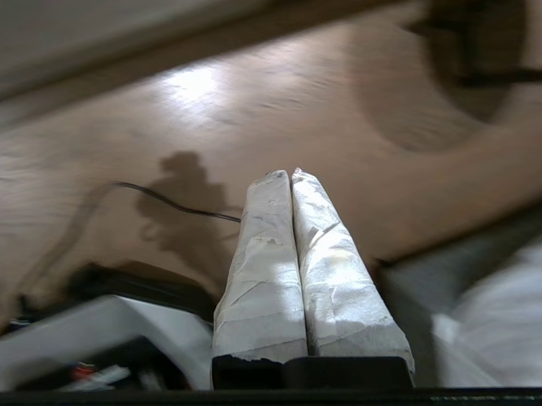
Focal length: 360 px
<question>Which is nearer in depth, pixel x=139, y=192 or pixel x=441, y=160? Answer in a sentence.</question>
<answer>Looking at pixel x=139, y=192 and pixel x=441, y=160, what sits nearer the lens is pixel x=139, y=192.</answer>
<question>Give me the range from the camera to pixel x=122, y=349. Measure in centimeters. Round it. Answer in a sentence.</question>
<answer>From where the picture was taken, pixel x=122, y=349 is about 65 centimeters away.</answer>
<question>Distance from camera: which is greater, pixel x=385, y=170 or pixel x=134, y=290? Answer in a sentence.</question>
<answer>Between pixel x=385, y=170 and pixel x=134, y=290, the object deeper in the scene is pixel x=385, y=170.</answer>
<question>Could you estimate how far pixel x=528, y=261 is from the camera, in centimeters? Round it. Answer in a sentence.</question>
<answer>The estimated depth of pixel x=528, y=261 from the camera is 72 centimeters.</answer>
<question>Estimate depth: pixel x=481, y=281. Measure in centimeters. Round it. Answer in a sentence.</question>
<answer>The distance from the camera to pixel x=481, y=281 is 73 centimeters.</answer>
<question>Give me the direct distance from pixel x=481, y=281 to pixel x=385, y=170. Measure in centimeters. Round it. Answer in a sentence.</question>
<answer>The Euclidean distance from pixel x=481, y=281 to pixel x=385, y=170 measures 35 centimeters.</answer>
